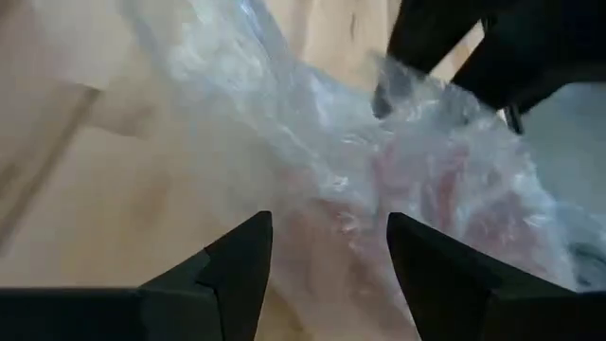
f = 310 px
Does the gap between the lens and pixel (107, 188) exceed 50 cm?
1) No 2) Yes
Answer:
1) No
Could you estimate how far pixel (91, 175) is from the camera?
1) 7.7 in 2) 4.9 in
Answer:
1) 7.7 in
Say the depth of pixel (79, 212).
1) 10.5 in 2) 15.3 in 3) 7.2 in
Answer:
3) 7.2 in
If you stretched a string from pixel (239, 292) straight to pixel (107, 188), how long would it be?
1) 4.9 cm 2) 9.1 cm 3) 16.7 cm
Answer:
3) 16.7 cm
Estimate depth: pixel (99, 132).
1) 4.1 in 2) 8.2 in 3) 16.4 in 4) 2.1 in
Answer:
2) 8.2 in
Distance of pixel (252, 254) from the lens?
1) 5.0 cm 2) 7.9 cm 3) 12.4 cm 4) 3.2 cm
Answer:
2) 7.9 cm
